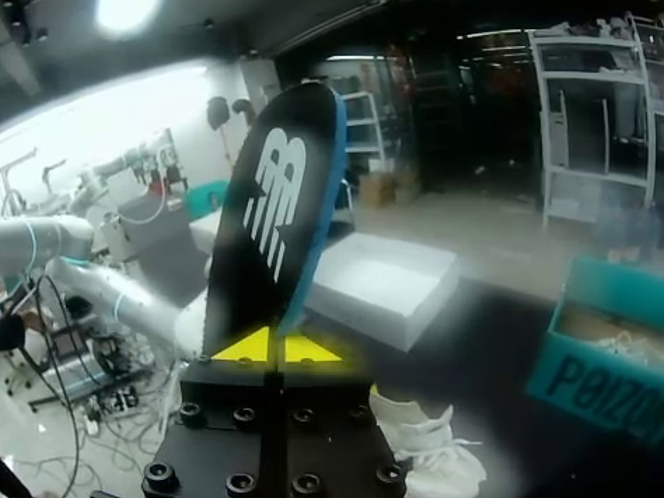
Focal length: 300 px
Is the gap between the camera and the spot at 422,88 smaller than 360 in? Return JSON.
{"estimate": true}

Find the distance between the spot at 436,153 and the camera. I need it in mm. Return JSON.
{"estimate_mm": 4161}

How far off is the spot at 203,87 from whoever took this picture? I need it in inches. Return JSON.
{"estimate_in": 152}

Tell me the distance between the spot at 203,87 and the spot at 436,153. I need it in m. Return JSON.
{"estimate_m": 3.81}

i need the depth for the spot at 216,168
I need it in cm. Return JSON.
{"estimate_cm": 430}

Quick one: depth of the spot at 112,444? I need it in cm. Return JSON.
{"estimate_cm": 102}

